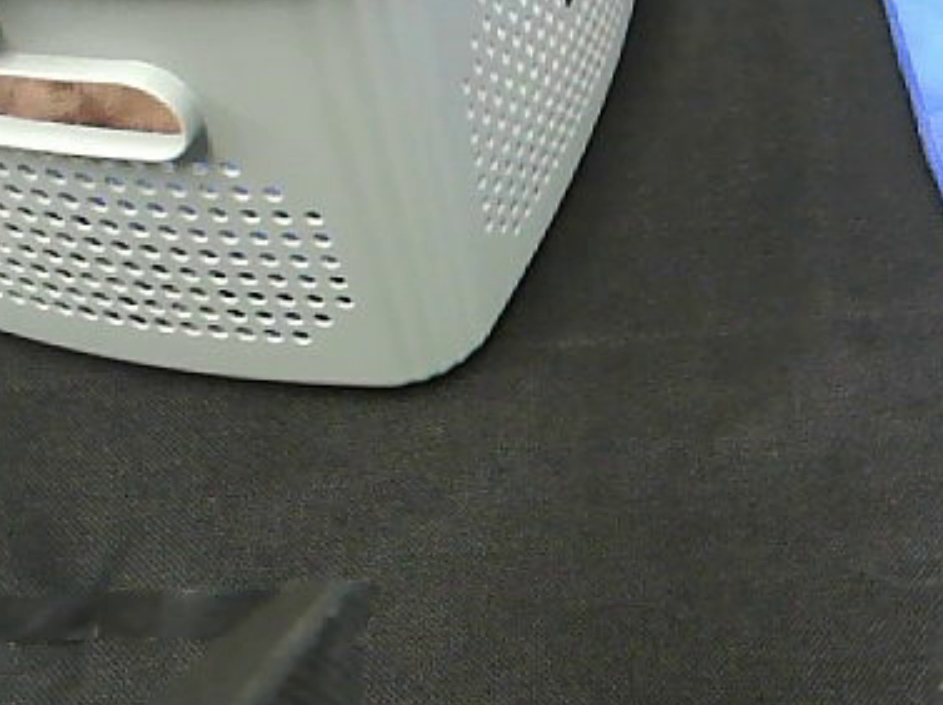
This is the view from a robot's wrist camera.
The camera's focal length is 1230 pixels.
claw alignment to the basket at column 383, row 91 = 72 mm left / 13 mm up
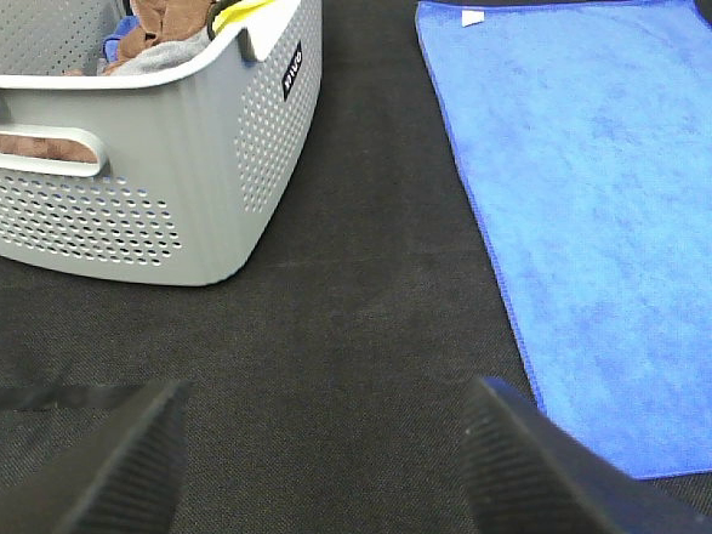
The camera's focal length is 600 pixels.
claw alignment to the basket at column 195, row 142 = 72 mm left / 13 mm up
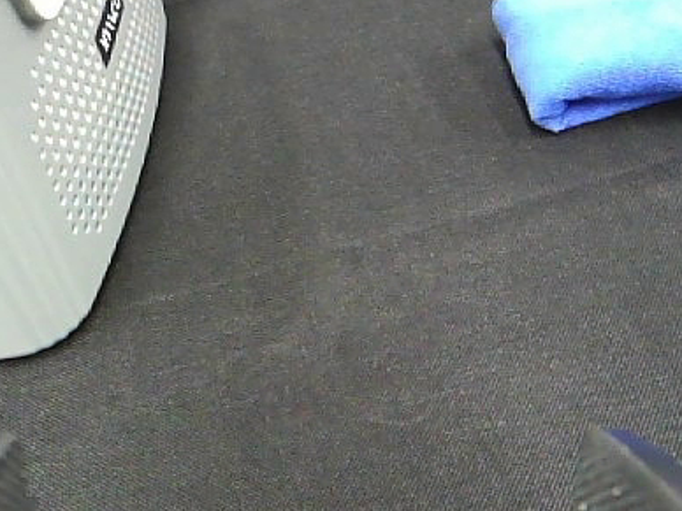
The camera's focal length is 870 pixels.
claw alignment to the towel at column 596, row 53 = 174 mm right / 10 mm up
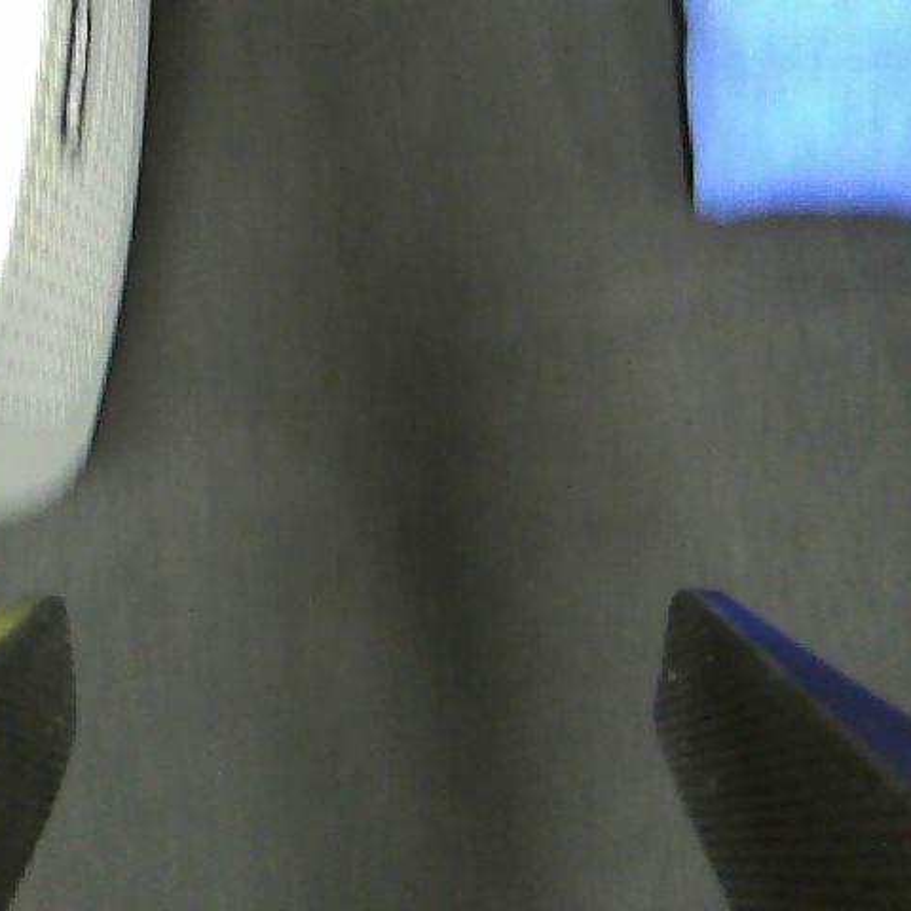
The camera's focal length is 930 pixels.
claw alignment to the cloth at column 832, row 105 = 187 mm right / 54 mm up
